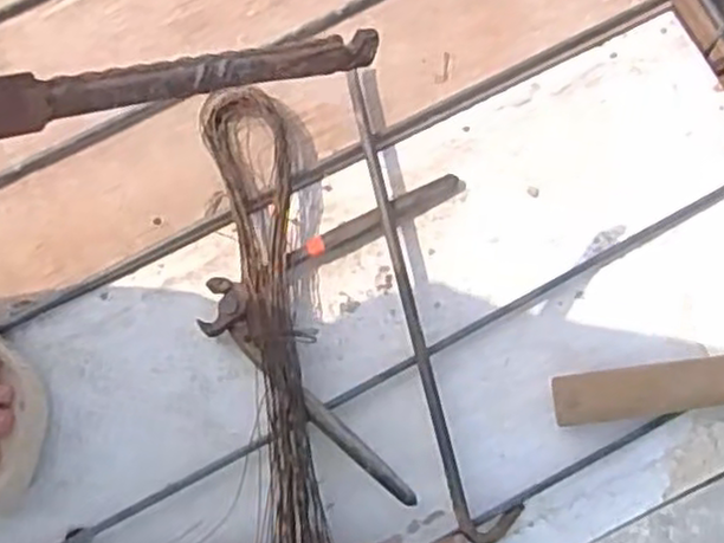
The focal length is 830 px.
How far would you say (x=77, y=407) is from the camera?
26.04 inches

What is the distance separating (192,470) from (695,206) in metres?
0.43

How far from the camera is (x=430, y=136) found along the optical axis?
26.35 inches

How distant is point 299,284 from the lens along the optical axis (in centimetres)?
65.6

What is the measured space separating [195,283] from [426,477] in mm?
234

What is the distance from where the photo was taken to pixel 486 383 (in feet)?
2.05

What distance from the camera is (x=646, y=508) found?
594 millimetres

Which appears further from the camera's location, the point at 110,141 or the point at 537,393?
the point at 110,141

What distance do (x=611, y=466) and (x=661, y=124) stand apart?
27.2 cm

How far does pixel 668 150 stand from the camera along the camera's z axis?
2.103ft

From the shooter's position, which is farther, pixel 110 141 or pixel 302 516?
pixel 110 141

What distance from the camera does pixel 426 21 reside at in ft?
2.28

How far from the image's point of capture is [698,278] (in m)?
0.62

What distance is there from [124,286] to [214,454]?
0.15 m

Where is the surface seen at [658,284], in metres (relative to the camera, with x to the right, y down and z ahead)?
(0.228, 0.010, 0.621)

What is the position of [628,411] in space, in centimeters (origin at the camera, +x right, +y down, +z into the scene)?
(18.9, 9.9, 57.4)

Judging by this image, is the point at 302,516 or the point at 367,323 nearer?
the point at 302,516

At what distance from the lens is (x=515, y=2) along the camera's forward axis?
0.68 meters

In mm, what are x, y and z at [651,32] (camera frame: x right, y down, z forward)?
(237, -196, 665)

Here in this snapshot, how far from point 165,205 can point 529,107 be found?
30.0 cm

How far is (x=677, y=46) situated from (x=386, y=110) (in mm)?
244
